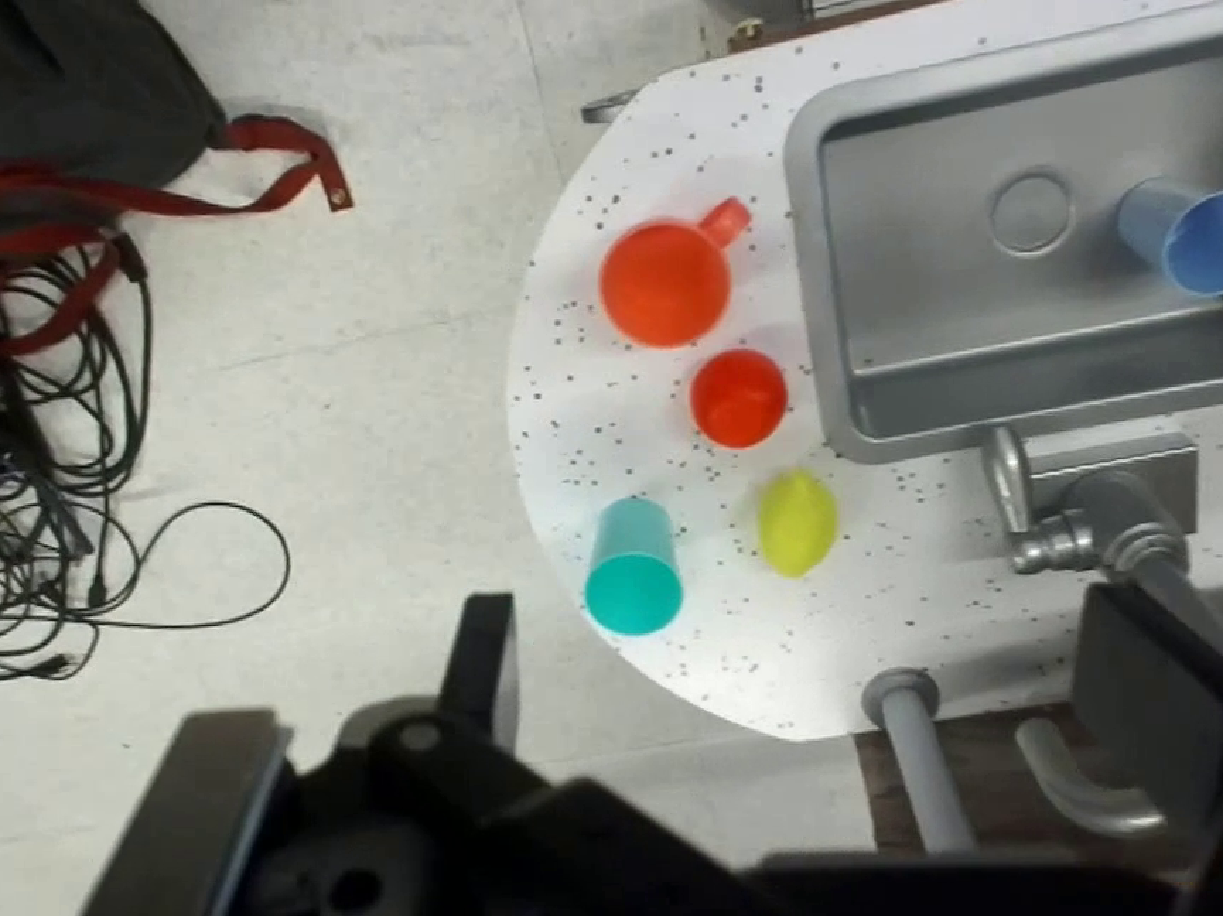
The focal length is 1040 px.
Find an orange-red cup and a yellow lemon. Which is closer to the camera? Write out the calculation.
Orange-red cup: pixel (666, 284), depth ≈ 45.5 cm
Yellow lemon: pixel (799, 525), depth ≈ 51.7 cm
Depths: 45.5 < 51.7
Closer to the camera: orange-red cup
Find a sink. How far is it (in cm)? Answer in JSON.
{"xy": [936, 276], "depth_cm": 54.3}
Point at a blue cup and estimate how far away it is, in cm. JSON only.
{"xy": [1198, 233], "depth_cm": 47.0}
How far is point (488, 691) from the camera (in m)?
0.125
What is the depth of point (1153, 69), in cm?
48.4
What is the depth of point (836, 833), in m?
1.391
